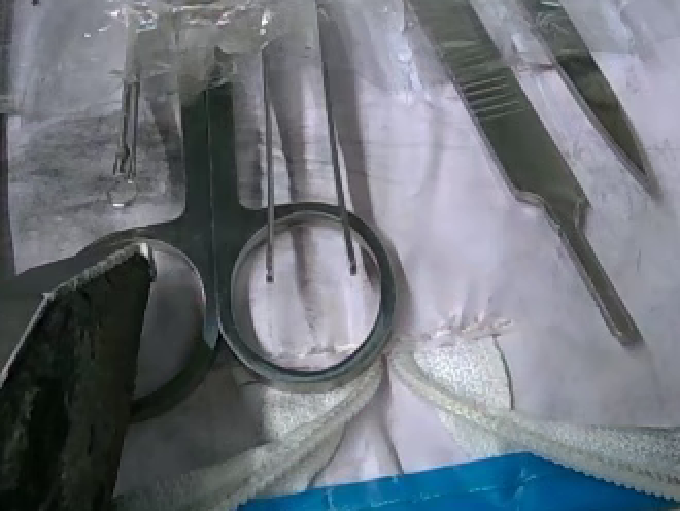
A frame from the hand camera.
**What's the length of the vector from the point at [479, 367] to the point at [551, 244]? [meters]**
about 0.024 meters

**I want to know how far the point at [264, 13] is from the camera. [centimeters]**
about 14.4 centimeters

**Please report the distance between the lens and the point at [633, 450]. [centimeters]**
about 9.3 centimeters

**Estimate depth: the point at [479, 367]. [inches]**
about 3.9 inches

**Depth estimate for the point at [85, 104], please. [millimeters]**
about 129 millimeters

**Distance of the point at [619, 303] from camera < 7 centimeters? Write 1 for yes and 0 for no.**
0

